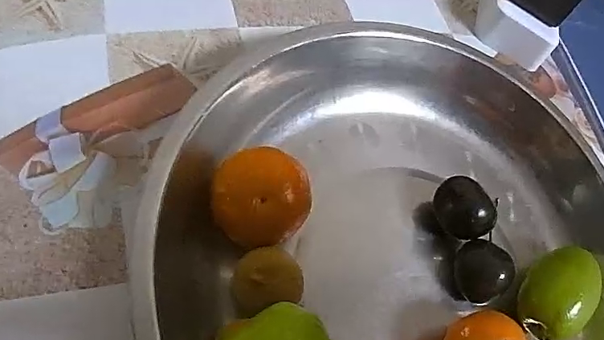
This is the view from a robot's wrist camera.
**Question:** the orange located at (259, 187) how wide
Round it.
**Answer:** 4 centimetres wide.

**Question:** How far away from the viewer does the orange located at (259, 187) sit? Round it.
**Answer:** Approximately 17 centimetres.

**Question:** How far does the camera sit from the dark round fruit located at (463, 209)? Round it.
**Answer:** It's 19 centimetres away.

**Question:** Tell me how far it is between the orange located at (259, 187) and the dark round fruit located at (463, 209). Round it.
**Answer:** They're about 9 centimetres apart.

